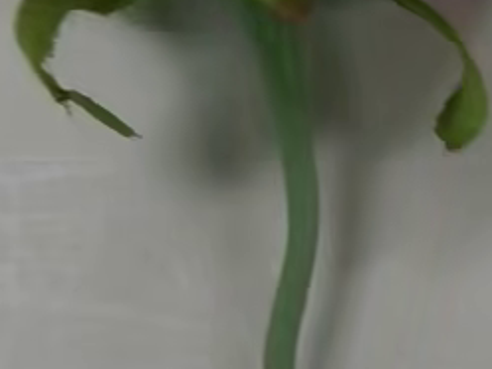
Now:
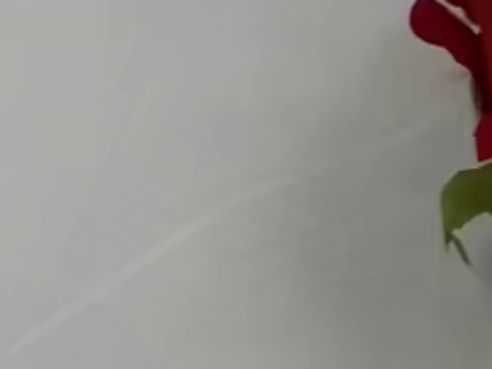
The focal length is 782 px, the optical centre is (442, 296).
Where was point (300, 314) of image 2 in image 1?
out of view
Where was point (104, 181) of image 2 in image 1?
out of view
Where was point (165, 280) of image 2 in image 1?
out of view
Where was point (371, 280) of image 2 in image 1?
out of view
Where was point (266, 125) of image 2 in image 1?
out of view
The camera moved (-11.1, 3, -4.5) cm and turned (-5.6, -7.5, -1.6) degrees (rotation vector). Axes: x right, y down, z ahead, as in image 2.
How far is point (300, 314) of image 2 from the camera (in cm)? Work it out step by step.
In image 1: out of view, so can't triangulate
Depth: about 17.5 cm
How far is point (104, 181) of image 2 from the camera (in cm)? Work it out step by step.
In image 1: out of view, so can't triangulate
Depth: about 17.9 cm
